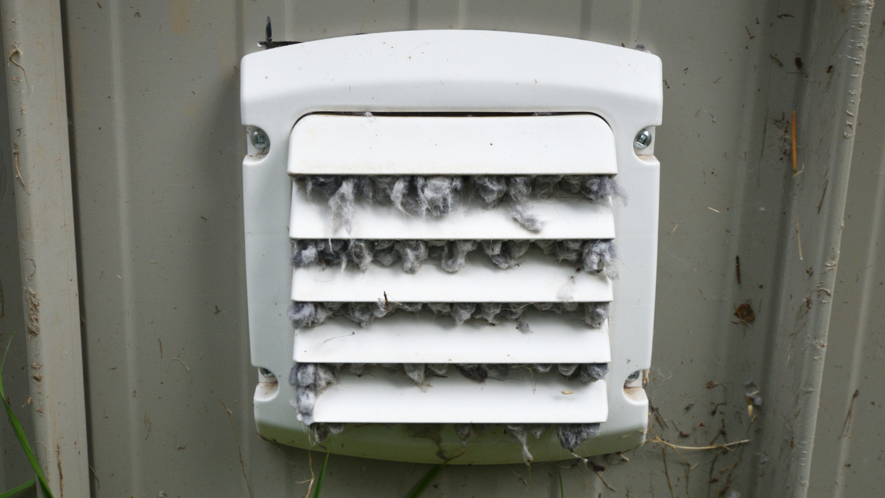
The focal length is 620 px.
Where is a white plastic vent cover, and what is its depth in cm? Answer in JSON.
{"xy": [451, 137], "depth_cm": 25.2}
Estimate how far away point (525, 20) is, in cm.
29.9
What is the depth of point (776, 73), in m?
0.303
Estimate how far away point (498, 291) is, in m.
0.257
